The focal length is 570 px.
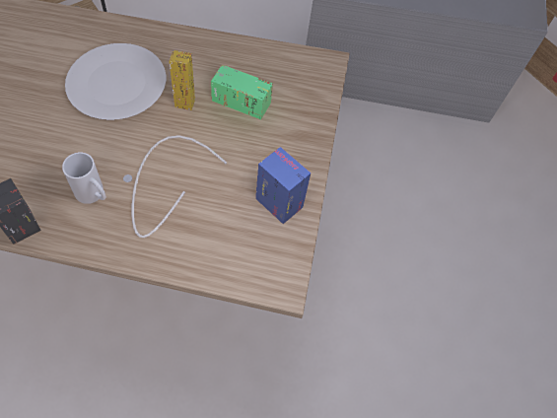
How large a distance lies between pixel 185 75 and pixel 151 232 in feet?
1.256

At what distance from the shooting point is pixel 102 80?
1466 millimetres

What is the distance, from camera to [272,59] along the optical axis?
1547 mm

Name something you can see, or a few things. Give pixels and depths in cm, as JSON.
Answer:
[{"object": "plate", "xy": [115, 81], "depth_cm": 146.7}, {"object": "mug", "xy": [87, 183], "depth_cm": 122.0}, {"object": "box", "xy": [282, 184], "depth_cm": 117.8}]

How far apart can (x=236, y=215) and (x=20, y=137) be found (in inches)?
23.00

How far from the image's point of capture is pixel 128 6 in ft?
8.350

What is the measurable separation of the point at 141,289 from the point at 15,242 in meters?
0.711

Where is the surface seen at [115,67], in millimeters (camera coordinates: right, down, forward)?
(-439, -382, 1490)

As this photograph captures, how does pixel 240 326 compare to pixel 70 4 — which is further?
pixel 70 4

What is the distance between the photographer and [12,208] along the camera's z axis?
1125 mm

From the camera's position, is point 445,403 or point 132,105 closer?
point 132,105

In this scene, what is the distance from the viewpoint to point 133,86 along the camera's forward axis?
1463mm

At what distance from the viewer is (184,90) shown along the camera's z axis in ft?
4.515

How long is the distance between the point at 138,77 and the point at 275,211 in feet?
1.791

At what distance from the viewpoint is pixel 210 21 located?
2.532m

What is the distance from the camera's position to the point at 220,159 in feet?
4.497

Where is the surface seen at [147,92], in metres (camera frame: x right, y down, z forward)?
(-0.342, -0.305, 1.450)

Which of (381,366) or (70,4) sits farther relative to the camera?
(70,4)
